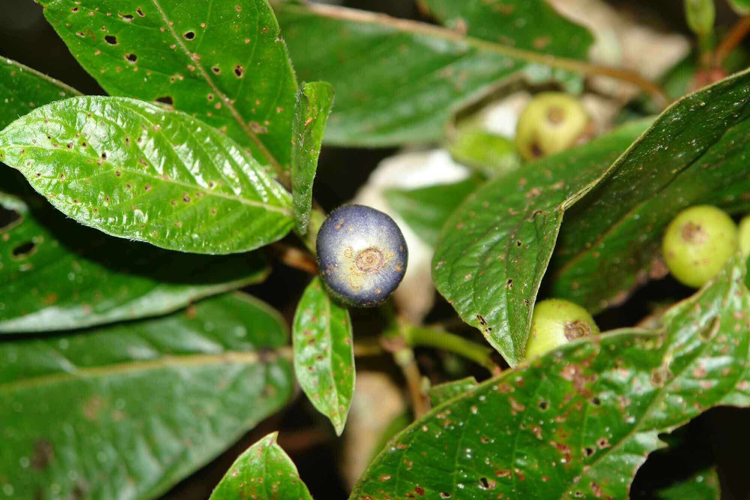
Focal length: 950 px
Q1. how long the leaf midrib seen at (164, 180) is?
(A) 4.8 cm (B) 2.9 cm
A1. B

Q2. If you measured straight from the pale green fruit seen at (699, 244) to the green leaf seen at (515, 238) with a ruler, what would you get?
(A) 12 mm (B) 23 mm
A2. B

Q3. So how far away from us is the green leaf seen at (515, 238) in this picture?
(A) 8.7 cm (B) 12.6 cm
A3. A

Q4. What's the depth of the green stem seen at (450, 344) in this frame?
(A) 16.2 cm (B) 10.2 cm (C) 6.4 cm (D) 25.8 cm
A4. B

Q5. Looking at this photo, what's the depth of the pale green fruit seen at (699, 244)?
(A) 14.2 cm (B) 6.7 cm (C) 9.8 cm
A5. C

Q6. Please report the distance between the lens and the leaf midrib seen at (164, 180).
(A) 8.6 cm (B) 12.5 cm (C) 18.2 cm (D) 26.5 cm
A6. A

